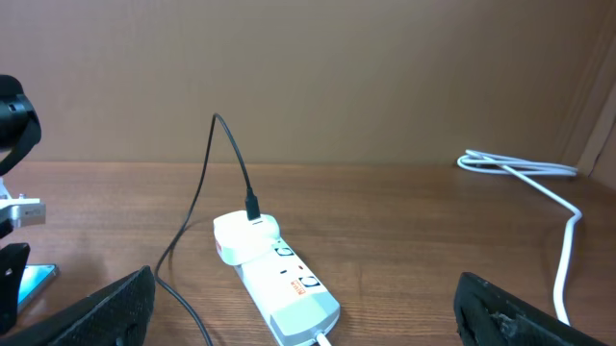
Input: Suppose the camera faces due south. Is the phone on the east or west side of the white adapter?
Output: East.
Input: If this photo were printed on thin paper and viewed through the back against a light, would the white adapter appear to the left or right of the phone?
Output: Left.
